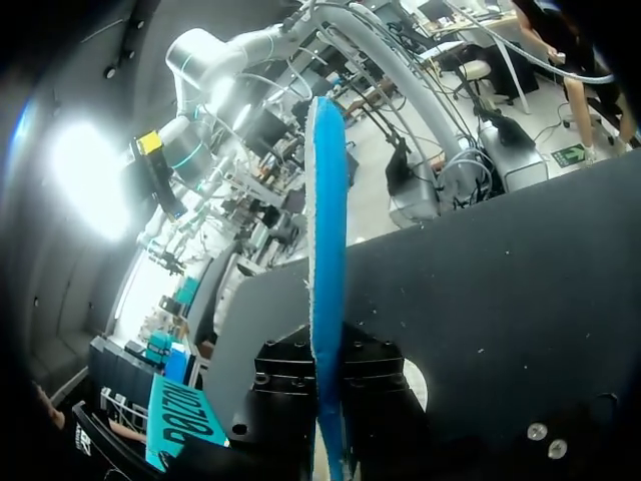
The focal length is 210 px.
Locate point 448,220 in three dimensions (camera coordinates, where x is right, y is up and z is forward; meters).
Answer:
(0.152, 0.022, 0.218)

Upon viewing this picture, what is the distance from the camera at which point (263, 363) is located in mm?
72

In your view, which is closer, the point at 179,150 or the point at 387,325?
the point at 387,325

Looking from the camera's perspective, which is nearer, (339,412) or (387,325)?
(339,412)

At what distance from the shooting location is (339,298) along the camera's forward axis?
0.238 feet

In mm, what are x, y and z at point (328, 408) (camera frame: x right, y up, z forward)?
(3, -73, 71)

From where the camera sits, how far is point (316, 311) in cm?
7.2

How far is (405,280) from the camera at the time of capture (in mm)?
228

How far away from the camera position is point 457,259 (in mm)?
182

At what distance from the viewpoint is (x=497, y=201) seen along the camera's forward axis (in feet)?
0.544

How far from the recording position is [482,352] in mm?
110

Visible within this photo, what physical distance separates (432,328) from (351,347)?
0.422 feet

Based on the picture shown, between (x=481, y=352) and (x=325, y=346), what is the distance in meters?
0.137

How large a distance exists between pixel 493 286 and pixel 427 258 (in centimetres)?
9.1

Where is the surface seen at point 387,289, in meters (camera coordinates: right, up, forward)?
(0.081, -0.060, 0.244)

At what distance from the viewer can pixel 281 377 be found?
0.233ft

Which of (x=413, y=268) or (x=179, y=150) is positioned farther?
(x=179, y=150)

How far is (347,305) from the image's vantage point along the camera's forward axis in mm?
286

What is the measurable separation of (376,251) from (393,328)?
130 millimetres

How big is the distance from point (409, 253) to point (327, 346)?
0.207 meters

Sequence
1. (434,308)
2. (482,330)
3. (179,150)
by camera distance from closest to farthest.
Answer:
(482,330) → (434,308) → (179,150)

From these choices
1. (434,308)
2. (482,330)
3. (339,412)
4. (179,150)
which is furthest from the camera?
(179,150)
